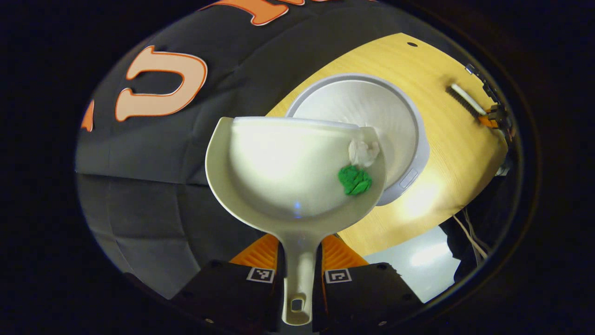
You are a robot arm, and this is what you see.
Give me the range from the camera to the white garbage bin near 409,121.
Close to 17.2 centimeters.
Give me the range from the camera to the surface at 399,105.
Close to 17.8 centimeters.
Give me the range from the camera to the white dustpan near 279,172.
Close to 16.2 centimeters.
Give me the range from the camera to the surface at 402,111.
Close to 17.7 centimeters.
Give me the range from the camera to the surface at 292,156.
Close to 16.5 centimeters.
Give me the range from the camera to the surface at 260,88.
Close to 44.2 centimeters.
